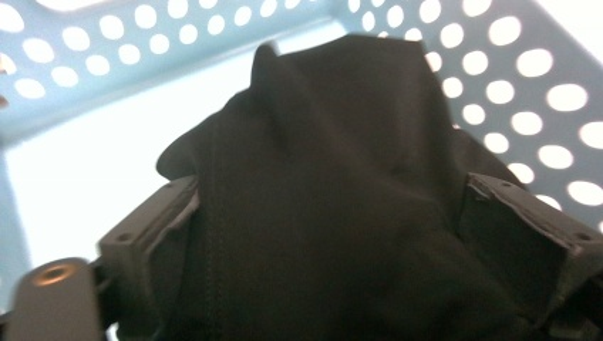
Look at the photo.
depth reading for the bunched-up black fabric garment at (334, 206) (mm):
101
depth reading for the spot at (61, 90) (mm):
141
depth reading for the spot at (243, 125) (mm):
133
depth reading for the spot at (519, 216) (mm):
70
